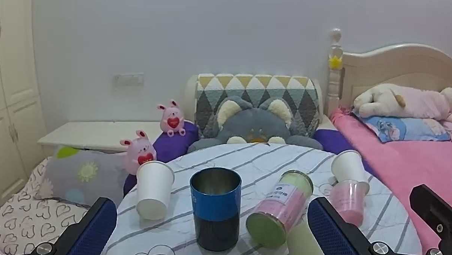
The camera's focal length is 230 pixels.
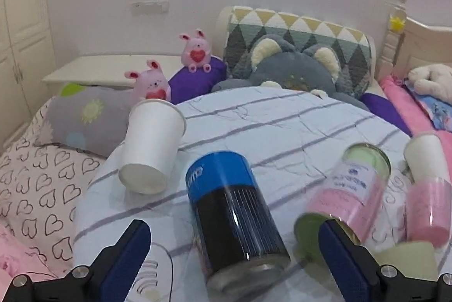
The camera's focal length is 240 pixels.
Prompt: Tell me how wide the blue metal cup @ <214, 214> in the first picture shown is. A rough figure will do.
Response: In reality, the blue metal cup @ <214, 214> in the first picture shown is 6 cm wide.

